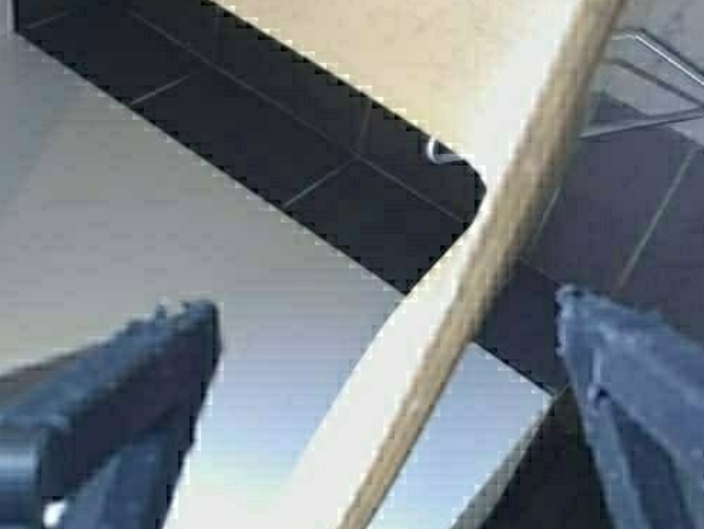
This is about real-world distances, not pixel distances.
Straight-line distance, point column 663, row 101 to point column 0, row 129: seventy-nine centimetres.
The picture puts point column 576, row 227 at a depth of one hundred three centimetres.
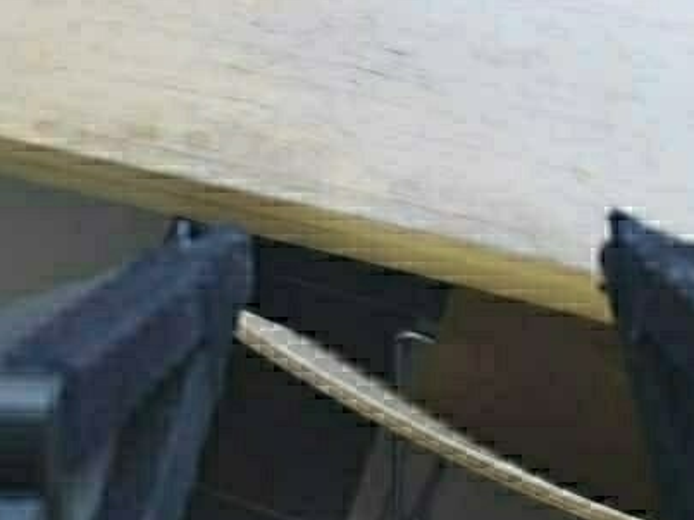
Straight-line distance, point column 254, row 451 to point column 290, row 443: four centimetres.
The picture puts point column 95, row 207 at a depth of one hundred fifteen centimetres.
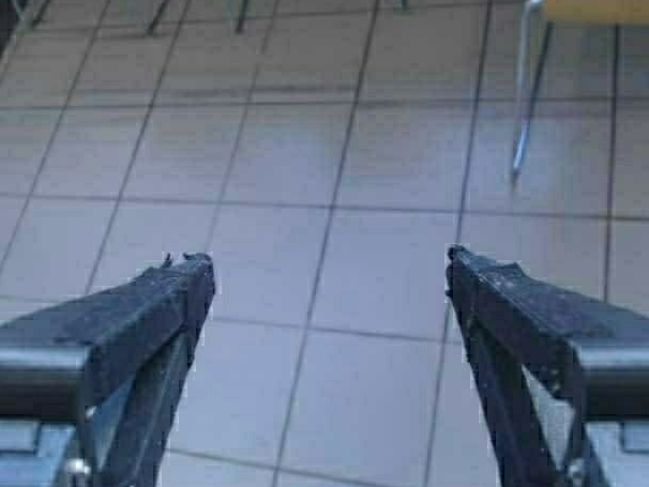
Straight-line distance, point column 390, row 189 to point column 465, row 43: thirty-eight centimetres.
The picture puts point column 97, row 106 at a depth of one hundred seventy-seven centimetres.
